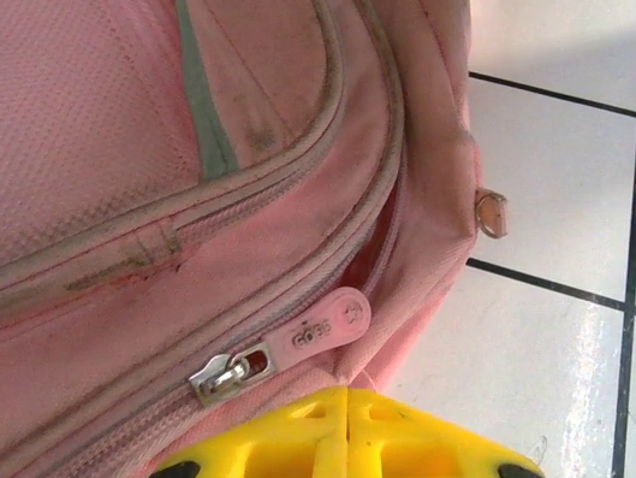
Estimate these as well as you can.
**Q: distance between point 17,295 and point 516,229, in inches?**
6.9 inches

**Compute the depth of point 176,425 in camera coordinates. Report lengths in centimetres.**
10.6 centimetres

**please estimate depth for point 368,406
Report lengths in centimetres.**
8.3 centimetres

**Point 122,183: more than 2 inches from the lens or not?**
yes

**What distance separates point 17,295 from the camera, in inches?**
3.9 inches

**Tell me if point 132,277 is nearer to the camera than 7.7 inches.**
yes

